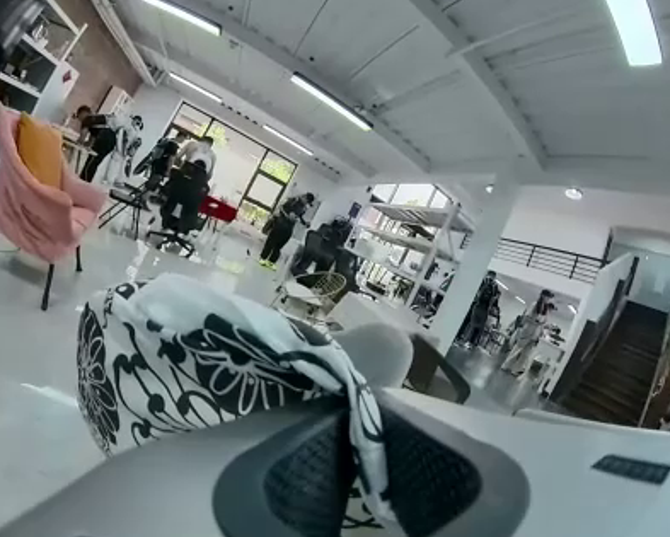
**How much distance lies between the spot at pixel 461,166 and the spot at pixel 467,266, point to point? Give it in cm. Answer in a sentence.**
Taking depth into account, the spot at pixel 461,166 and the spot at pixel 467,266 are 159.9cm apart.

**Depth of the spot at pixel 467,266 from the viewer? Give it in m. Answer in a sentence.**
Along the camera's viewing axis, the spot at pixel 467,266 is 2.623m out.

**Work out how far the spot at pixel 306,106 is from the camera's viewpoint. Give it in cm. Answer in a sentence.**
From where the picture was taken, the spot at pixel 306,106 is about 377.9cm away.

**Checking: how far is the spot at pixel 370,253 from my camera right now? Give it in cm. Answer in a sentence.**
In camera coordinates, the spot at pixel 370,253 has a depth of 360.5cm.

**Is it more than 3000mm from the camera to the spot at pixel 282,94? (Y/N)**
Y

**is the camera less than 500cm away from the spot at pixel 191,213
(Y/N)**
Y

